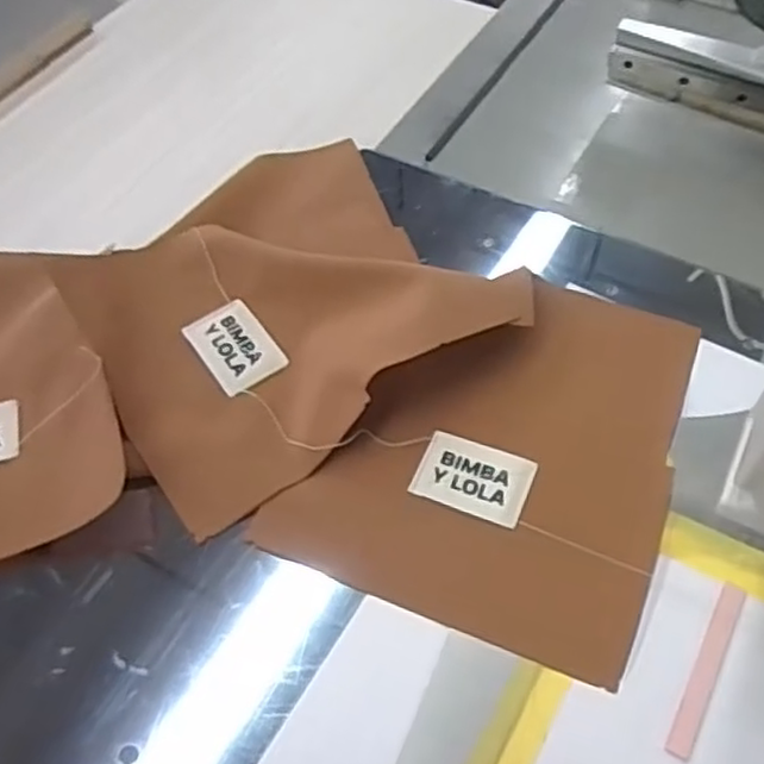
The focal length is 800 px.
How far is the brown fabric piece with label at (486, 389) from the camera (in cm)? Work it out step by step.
Opposite edges: (251, 520), (624, 673)
True span ≈ 21.6 cm
Span in pixels = √((624 − 251)² + (673 − 520)²) = 403 px
Distance from the camera = focal length × true span ÷ span in pixels = 800 × 21.6 ÷ 403 = 42.9 cm
